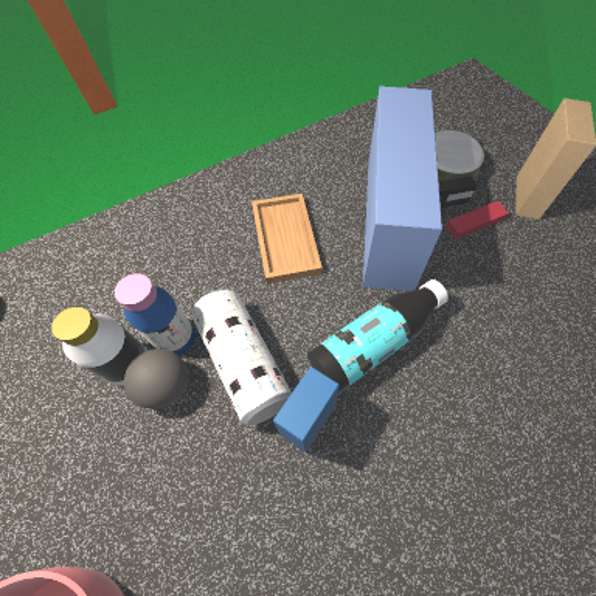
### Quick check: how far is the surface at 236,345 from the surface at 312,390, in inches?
3.6 inches

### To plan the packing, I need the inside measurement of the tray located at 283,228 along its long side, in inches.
4.3 inches

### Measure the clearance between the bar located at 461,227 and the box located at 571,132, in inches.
0.7 inches

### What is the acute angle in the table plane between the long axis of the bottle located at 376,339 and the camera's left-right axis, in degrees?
34°

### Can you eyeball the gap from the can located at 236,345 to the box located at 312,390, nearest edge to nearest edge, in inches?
0.3 inches

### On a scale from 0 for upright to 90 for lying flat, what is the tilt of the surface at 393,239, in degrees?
0°

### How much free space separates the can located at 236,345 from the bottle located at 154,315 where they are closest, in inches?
0.2 inches

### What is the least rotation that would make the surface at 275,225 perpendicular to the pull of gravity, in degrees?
0°

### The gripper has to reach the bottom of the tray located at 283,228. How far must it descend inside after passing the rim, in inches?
0.3 inches

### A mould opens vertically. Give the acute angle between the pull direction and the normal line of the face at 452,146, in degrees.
0°

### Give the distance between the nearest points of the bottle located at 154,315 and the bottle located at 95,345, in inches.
0.3 inches

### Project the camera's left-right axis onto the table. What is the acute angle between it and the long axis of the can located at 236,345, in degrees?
62°

